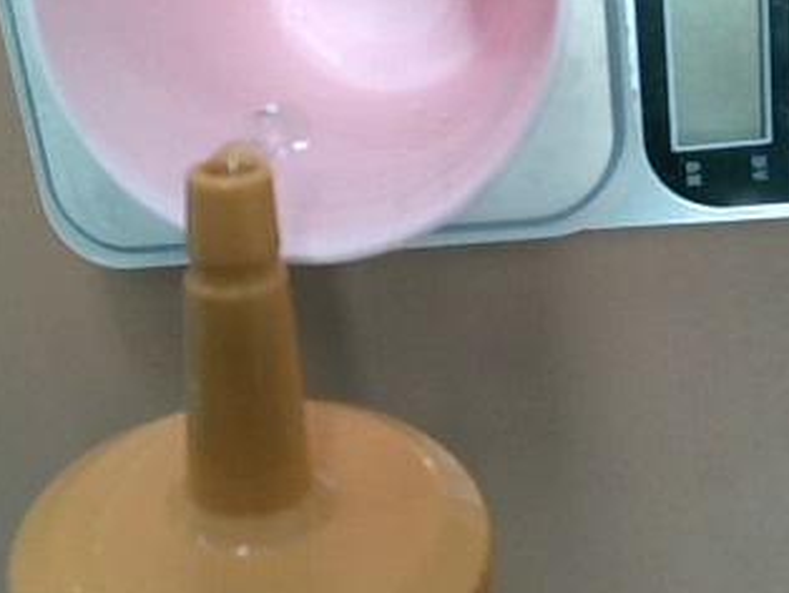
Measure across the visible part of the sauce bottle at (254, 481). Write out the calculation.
True span: about 4.8 cm
Edges: (54, 481), (471, 481)
Span in pixels = 471 - 54 = 417 px
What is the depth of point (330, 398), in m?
0.284
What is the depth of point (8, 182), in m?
0.288
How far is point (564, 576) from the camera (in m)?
0.284
